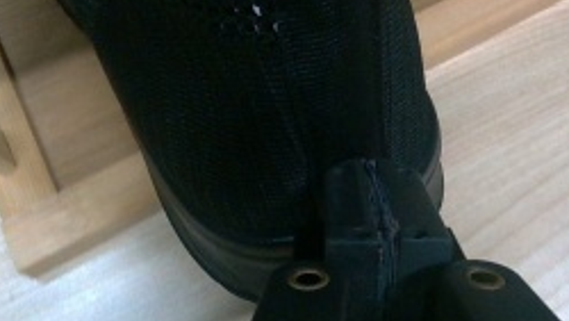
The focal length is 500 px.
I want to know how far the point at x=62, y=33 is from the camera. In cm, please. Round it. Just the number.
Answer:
21
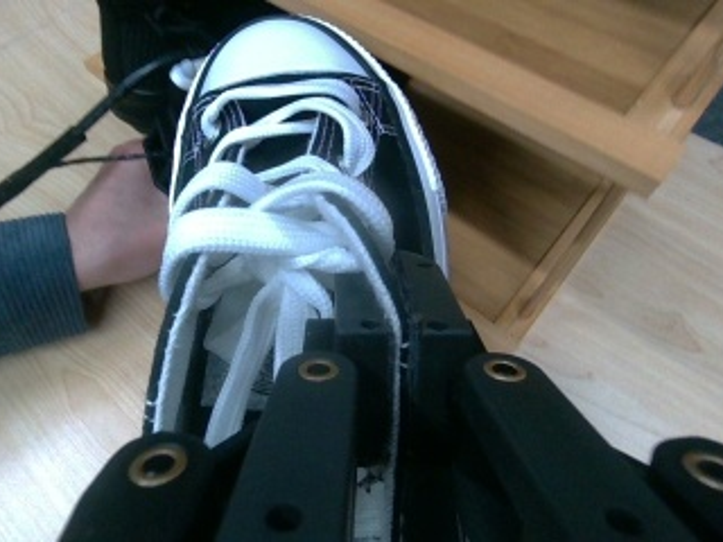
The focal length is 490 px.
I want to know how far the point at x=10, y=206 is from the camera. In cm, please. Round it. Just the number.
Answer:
38
